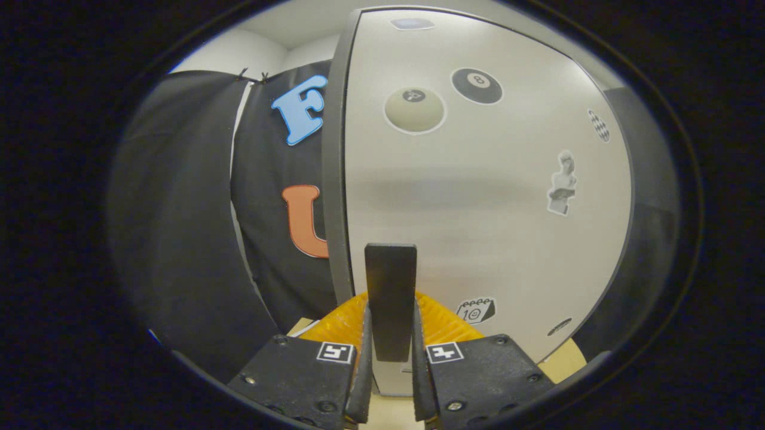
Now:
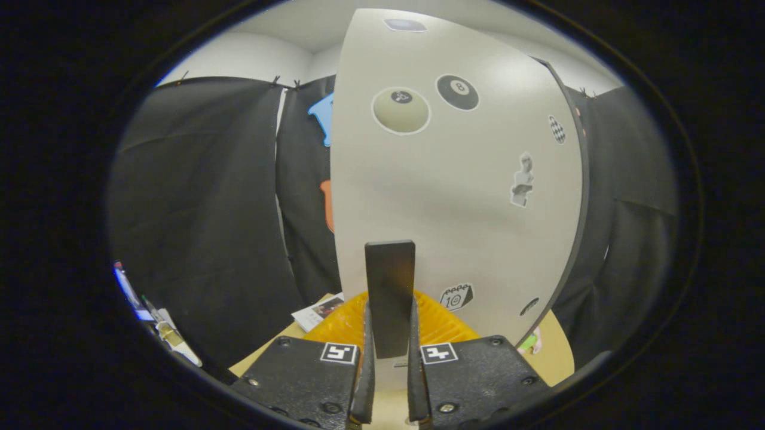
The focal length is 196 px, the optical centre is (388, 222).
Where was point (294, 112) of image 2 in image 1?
[257, 107]
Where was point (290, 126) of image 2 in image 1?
[250, 123]
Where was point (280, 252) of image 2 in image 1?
[242, 270]
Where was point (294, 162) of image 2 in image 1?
[253, 165]
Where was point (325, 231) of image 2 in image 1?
[290, 247]
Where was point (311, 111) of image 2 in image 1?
[274, 105]
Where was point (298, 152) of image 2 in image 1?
[257, 153]
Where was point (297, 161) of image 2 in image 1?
[256, 164]
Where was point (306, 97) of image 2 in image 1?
[272, 90]
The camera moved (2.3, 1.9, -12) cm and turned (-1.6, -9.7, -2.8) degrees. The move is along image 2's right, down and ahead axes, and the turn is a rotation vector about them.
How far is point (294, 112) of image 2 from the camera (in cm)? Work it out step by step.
Same point in image 1: (257, 107)
Lens distortion: too large to triangulate
Depth by eye ≈ 82.4 cm
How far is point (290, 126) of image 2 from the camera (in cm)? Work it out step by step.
Same point in image 1: (250, 123)
Lens distortion: too large to triangulate
Depth by eye ≈ 83.9 cm
